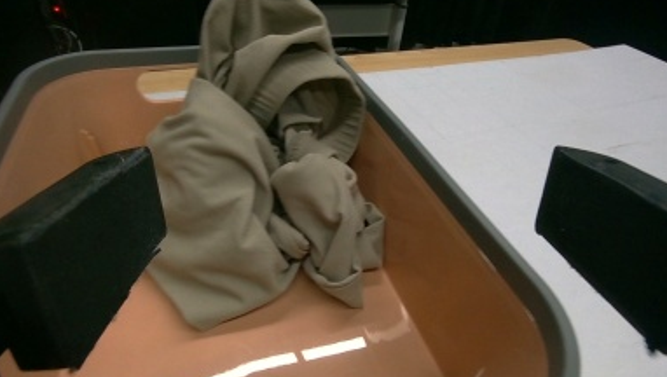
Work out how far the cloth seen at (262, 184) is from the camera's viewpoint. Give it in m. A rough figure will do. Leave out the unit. 0.19
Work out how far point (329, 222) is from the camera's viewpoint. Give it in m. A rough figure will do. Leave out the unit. 0.20
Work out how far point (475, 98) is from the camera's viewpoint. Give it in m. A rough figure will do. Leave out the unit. 0.44
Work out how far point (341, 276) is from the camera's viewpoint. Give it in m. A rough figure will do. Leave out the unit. 0.20
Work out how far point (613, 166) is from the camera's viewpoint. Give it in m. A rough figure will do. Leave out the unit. 0.07
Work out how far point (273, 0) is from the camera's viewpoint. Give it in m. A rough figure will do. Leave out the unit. 0.20
